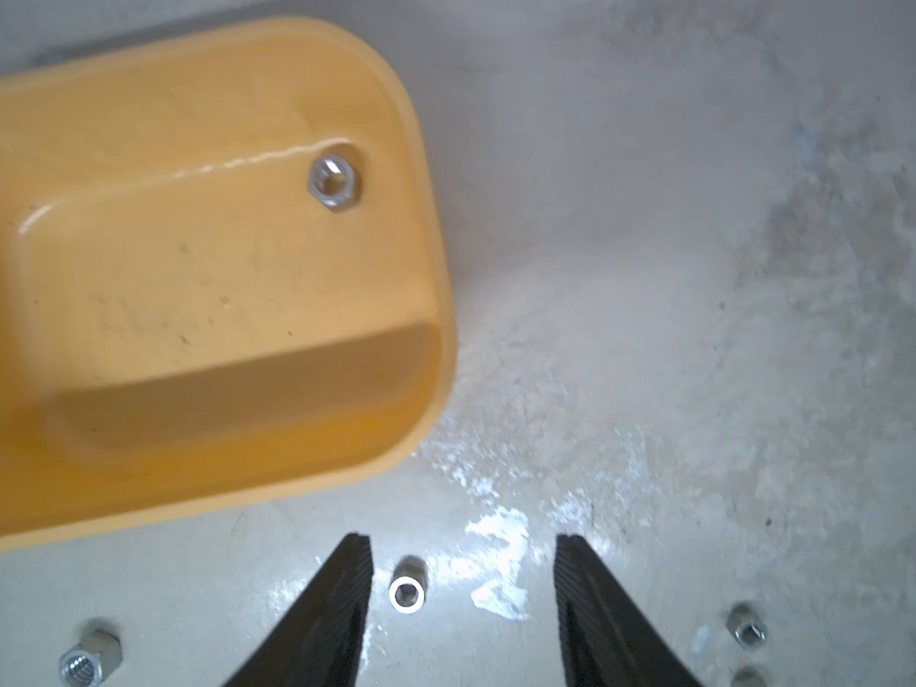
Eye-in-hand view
In the approach direction, what's the distance between the fingertips and the desktop nut at (408, 591)? (Unit: inches)

2.9 inches

Side offset from my fingertips to the desktop nut at (408, 591)? (Unit: inches)

1.3 inches left

In this wrist-cam shot, should you move up or down to point straight at the desktop nut at (408, 591)?

Down

